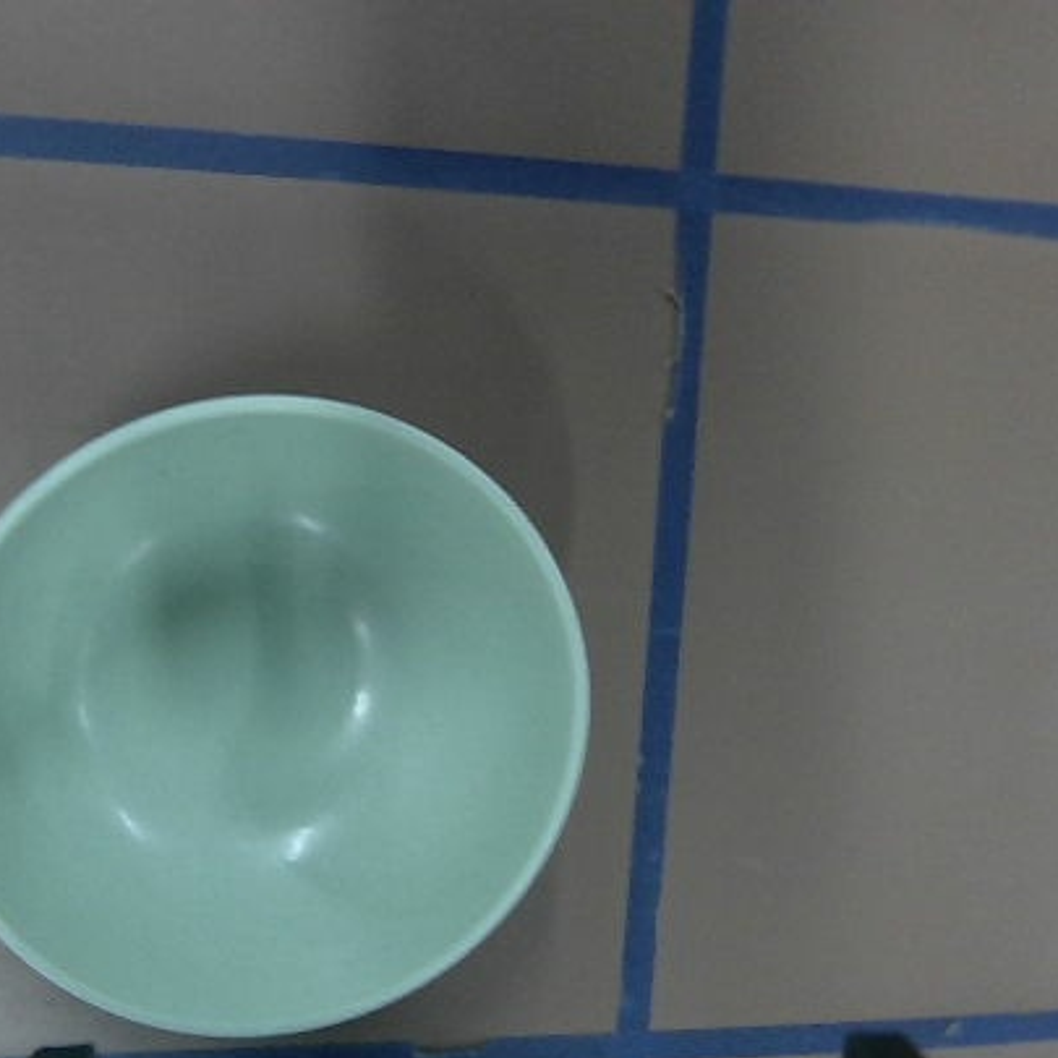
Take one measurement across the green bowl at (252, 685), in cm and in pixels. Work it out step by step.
Actual span ≈ 13.6 cm
Opposite edges: (252, 398), (252, 1033)
Span in pixels = 1033 - 398 = 635 px
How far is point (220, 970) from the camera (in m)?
0.278
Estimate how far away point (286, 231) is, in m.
0.302
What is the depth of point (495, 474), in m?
0.320
